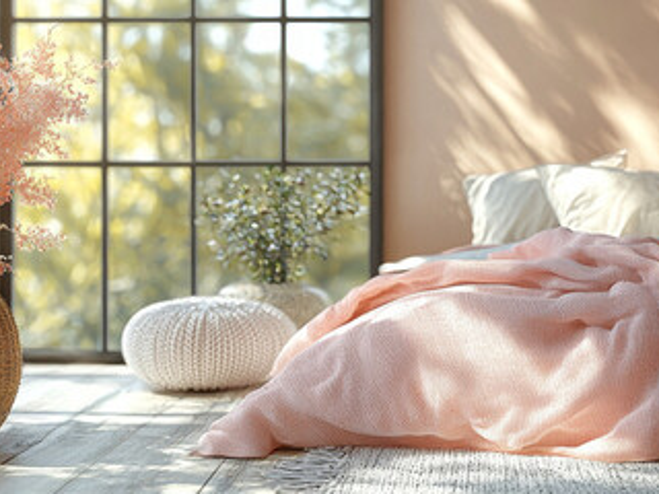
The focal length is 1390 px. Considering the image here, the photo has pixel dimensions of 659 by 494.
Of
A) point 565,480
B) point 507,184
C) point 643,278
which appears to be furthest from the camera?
point 507,184

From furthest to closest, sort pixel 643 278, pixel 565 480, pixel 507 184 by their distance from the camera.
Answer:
pixel 507 184
pixel 643 278
pixel 565 480

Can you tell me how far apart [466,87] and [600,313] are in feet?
8.30

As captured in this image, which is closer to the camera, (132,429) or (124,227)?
(132,429)

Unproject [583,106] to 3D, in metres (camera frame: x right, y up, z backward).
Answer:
(1.05, 0.58, -5.68)

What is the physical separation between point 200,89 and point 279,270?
35.0 inches

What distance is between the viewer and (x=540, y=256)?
12.8 ft

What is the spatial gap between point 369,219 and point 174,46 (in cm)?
109

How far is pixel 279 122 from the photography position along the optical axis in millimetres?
5842

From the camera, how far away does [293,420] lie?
11.2 ft

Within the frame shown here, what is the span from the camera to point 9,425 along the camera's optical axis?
4.00 meters

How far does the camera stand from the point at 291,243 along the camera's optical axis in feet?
18.3

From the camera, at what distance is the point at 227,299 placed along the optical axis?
4.90m

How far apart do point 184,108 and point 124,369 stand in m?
1.13

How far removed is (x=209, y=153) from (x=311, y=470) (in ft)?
9.52

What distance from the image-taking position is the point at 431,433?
334 cm

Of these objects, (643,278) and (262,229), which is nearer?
(643,278)

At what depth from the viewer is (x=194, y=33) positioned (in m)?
5.83

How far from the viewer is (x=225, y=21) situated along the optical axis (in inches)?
229

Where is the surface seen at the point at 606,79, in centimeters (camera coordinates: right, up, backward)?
(114, 69, -566)

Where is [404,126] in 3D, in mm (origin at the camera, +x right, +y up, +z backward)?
(312, 501, -5755)

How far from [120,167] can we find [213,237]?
1.59ft

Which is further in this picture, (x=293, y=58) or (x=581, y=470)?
(x=293, y=58)
